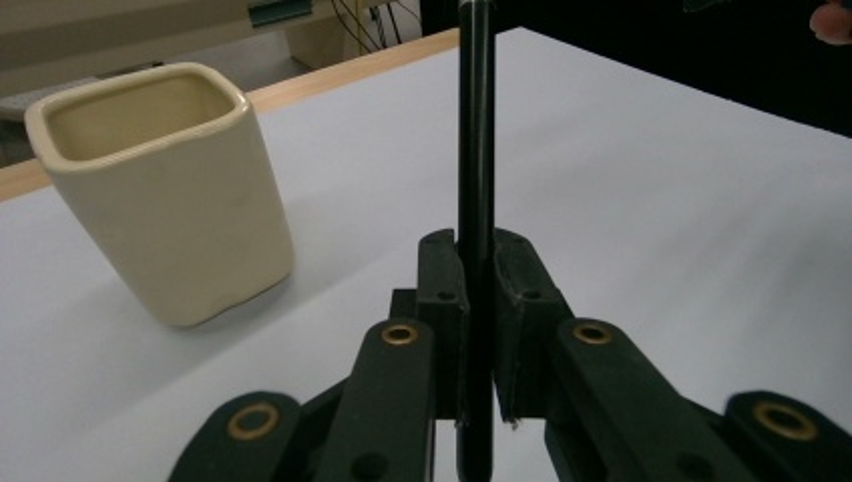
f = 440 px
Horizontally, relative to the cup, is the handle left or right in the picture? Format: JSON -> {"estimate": "right"}
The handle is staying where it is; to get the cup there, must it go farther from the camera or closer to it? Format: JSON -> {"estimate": "closer"}
